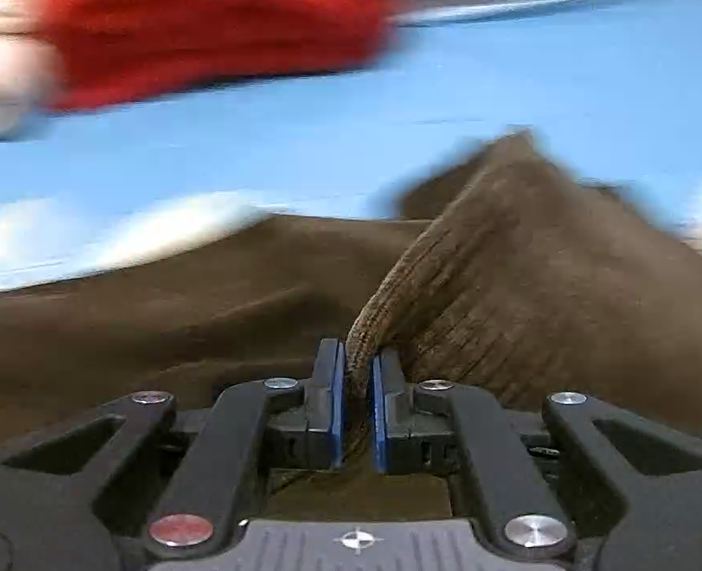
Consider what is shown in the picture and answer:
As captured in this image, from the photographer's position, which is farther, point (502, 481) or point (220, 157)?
point (220, 157)

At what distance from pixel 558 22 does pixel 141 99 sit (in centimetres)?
64.9

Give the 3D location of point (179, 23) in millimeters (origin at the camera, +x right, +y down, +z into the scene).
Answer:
(-240, -356, 745)

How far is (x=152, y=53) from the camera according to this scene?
0.792 m

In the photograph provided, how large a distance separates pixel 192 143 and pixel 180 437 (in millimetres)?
698

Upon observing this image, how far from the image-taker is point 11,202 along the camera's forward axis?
0.744m

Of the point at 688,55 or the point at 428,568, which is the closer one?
the point at 428,568

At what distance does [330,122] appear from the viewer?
69.2cm

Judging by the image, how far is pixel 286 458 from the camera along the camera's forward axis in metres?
0.094

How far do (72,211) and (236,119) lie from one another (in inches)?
9.66

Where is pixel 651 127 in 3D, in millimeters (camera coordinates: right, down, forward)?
(310, -158, 547)

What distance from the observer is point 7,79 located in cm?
85.9

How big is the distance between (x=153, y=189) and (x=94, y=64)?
32.4cm

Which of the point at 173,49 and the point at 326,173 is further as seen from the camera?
the point at 173,49

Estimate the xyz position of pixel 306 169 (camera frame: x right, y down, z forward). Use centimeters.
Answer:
(-4.8, -12.2, 62.5)

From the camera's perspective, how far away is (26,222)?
68.8 cm

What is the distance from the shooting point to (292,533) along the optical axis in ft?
0.201

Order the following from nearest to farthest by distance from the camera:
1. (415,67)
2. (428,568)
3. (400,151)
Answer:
(428,568), (400,151), (415,67)

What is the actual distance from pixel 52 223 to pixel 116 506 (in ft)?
2.285

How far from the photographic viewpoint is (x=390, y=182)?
0.573m

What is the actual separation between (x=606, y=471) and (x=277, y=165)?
23.89 inches

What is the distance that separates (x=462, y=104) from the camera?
65.9 cm

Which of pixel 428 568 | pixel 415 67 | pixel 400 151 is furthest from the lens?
pixel 415 67
